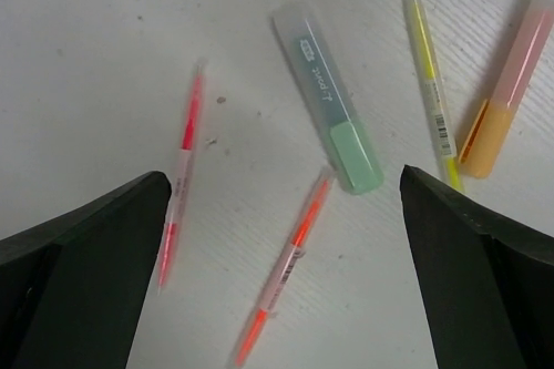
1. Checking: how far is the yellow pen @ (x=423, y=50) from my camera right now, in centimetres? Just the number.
25.7
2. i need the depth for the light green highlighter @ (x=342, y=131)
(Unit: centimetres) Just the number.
25.9
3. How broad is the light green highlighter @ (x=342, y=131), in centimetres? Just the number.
2.5
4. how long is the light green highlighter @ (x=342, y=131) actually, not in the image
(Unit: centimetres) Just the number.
12.2
